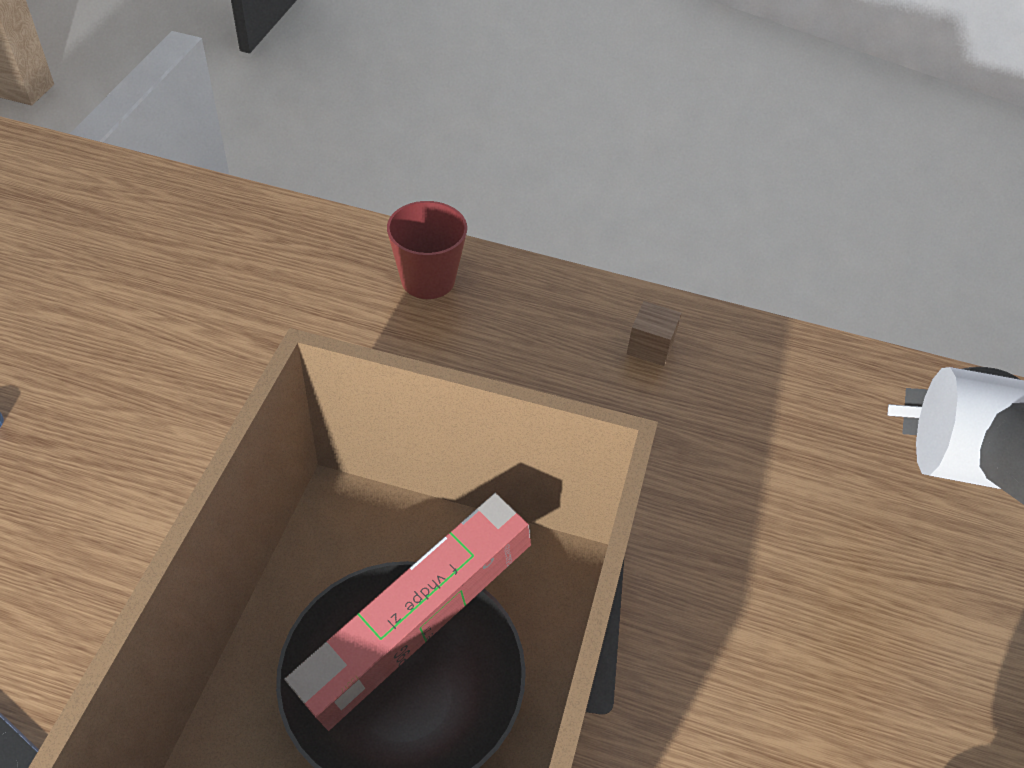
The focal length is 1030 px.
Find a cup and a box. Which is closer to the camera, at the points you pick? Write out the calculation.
Cup: at (427, 236), depth ≈ 109.4 cm
Box: at (409, 611), depth ≈ 75.5 cm
Depths: 75.5 < 109.4
Closer: box
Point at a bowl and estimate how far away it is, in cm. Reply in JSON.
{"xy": [418, 699], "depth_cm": 79.7}
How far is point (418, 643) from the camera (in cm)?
77.7
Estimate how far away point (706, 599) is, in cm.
87.3
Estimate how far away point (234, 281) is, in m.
1.085
